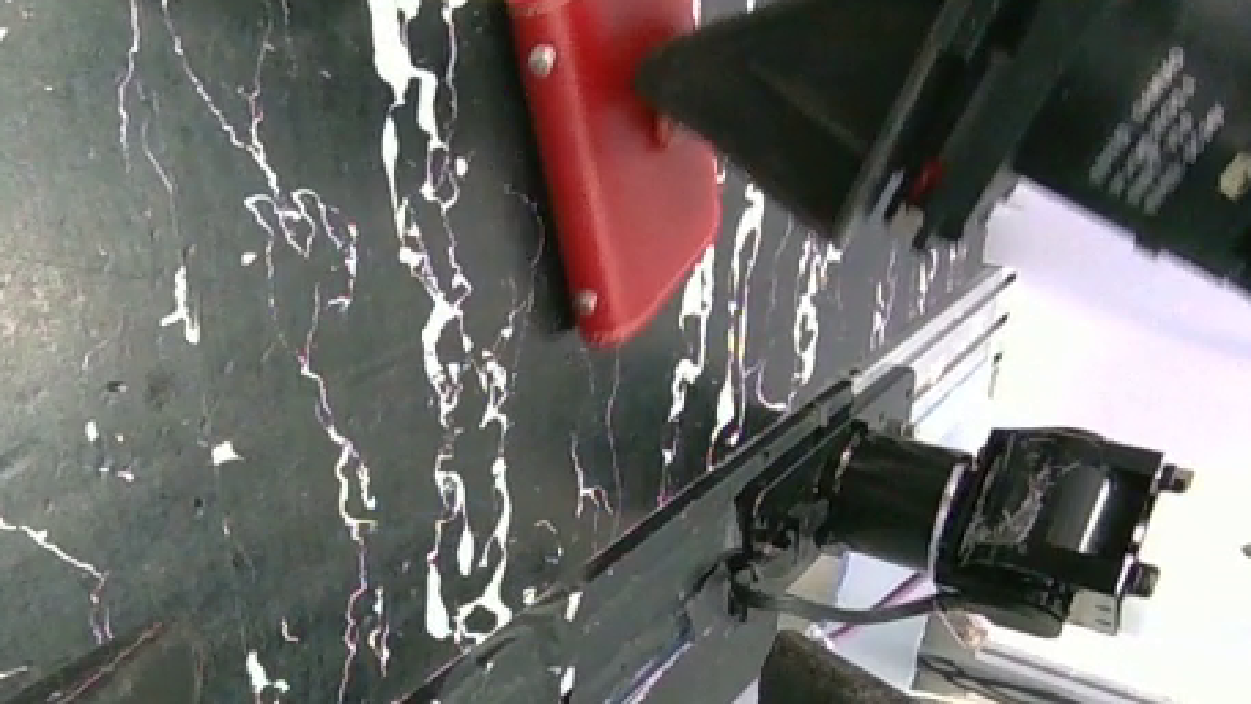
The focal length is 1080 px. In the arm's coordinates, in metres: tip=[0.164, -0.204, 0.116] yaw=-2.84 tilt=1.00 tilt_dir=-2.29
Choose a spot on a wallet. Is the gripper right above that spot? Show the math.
Wallet: pixel (628, 176)
Spot straight below the gripper: (53, 465)
Gap right in the image ≈ 0.174 m
Gap up in the image ≈ 0.038 m
Image right, in the arm's axes = (cos(yaw), sin(yaw)) = (cos(-2.84), sin(-2.84)) = (-0.955, -0.297)
Image up, in the arm's axes = (-sin(yaw), cos(yaw)) = (0.297, -0.955)
Move = gap right * image right + gap up * image up = 0.174 * (-0.955, -0.297) + 0.038 * (0.297, -0.955) = (-0.155, -0.088) m
Target = tip + move = (0.164, -0.204) + (-0.155, -0.088) = (0.009, -0.292) m
Distance to move = sqrt((-0.155)^2 + (-0.088)^2) = 0.178 m
Lined up (within 0.02 m)? 0.178 >= 0.02, so no
